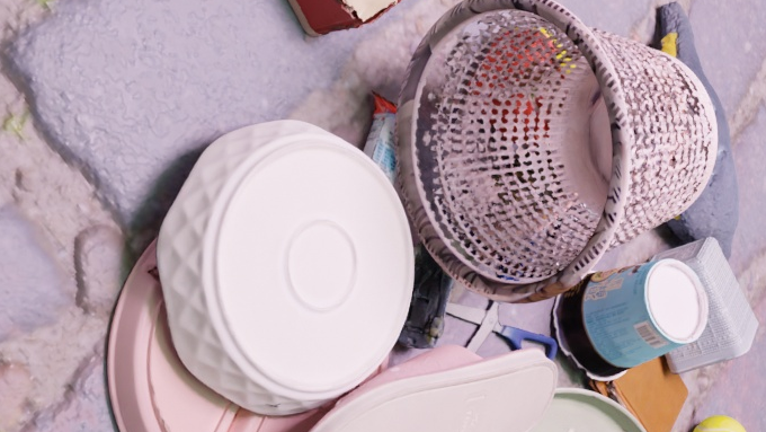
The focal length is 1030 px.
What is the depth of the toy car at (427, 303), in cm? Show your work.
Edge pixels: (424, 246), (404, 350)
Actual span parallel to the image plane ≈ 8.7 cm
Span in pixels = √((424 - 404)² + (350 - 246)²) = 106 px
Depth = focal length × actual span / span in pixels = 1030 × 8.7 / 106 = 84.5 cm
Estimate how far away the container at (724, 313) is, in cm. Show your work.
Edge pixels: (684, 244), (718, 362)
Actual span parallel to the image plane ≈ 13.1 cm
Span in pixels = √((718 - 684)² + (362 - 244)²) = 123 px
Depth = focal length × actual span / span in pixels = 1030 × 13.1 / 123 = 109.7 cm
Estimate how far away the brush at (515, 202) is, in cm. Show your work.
Edge pixels: (521, 137), (521, 271)
Actual span parallel to the image plane ≈ 12.2 cm
Span in pixels = 271 - 137 = 134 px
Depth = focal length × actual span / span in pixels = 1030 × 12.2 / 134 = 93.8 cm
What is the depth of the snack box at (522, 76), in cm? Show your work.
Edge pixels: (536, 26), (536, 140)
Actual span parallel to the image plane ≈ 10.3 cm
Span in pixels = 140 - 26 = 114 px
Depth = focal length × actual span / span in pixels = 1030 × 10.3 / 114 = 93.1 cm
